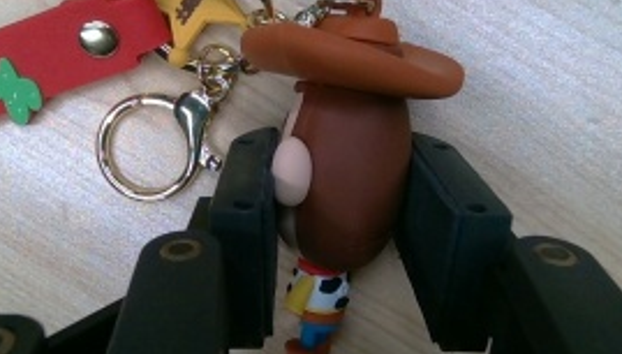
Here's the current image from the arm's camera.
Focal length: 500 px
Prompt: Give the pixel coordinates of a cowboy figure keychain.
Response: (352, 56)

